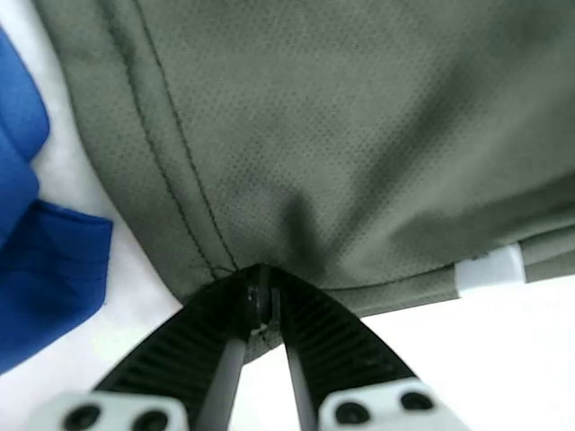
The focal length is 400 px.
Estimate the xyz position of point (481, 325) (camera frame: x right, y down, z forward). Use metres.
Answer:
(0.089, 0.050, 0.187)

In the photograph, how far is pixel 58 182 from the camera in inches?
5.69

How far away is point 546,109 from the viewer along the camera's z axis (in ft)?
0.415

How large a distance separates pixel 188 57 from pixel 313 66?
0.117ft

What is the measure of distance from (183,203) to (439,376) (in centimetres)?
15.2

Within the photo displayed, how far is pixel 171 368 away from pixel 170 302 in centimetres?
9.3

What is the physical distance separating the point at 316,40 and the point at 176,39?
39mm

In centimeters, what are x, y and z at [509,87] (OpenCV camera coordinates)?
(6.6, -3.8, 12.1)

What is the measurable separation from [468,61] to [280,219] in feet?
0.253

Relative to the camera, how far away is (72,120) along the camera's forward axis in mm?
136

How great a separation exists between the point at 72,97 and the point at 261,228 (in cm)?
7.2

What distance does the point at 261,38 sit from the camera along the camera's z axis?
0.374 ft

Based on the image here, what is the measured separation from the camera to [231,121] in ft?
0.398

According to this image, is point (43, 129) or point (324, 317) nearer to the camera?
point (324, 317)

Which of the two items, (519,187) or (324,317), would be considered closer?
(324,317)

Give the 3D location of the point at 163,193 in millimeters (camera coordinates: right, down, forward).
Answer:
(-41, -7, 136)

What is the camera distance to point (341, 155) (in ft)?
0.437

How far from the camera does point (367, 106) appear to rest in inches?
4.94

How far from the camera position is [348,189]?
0.141m

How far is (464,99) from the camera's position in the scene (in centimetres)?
12.1
